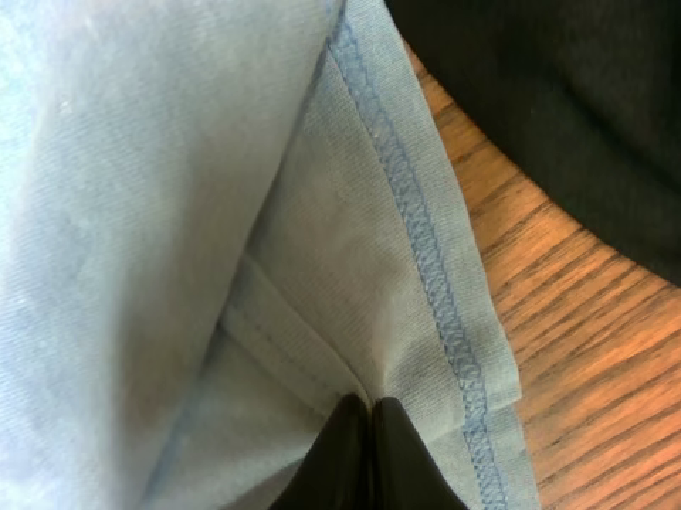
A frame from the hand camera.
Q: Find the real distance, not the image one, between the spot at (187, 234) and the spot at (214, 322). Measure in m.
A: 0.021 metres
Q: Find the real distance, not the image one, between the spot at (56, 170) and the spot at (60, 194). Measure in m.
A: 0.005 metres
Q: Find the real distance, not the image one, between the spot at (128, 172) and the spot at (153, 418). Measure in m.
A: 0.056 metres
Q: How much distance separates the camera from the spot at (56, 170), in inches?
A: 3.7 inches
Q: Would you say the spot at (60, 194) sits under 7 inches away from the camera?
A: yes
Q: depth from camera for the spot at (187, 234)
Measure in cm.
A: 9.9 centimetres
